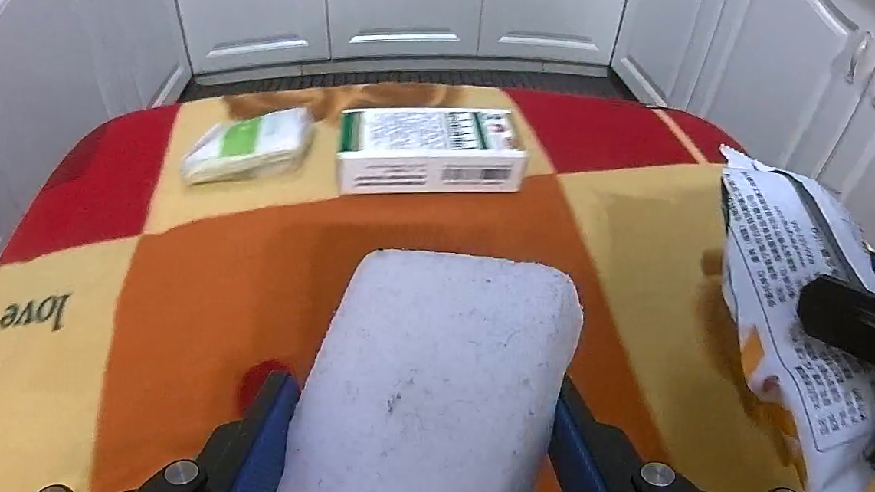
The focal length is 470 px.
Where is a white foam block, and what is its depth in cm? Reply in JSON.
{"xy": [423, 419], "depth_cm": 9.7}
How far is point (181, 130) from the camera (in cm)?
31.5
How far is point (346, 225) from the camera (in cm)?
25.2
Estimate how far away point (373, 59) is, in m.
1.369
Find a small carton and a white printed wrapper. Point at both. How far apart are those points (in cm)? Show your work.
Small carton: pixel (393, 149), depth ≈ 25.0 cm
White printed wrapper: pixel (768, 260), depth ≈ 11.8 cm
Gap across the image ≈ 13.8 cm
Depth gap = 25.0 - 11.8 = 13.2 cm
Total distance = √(gap across the image² + depth gap²) = √(13.8² + 13.2²) = 19.1 cm
